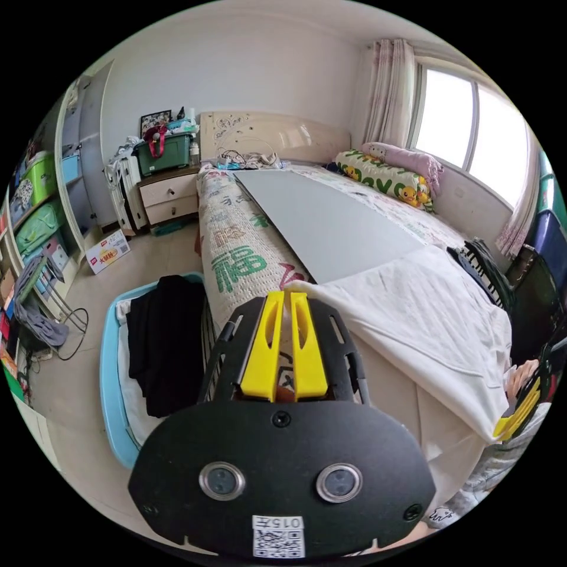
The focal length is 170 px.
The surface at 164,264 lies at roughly 1162 mm from the camera.
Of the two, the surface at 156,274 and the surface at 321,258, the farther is the surface at 156,274.
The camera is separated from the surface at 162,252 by 1263 mm.
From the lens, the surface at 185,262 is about 1201 mm away.
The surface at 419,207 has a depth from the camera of 1244 mm.
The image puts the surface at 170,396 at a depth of 315 mm.
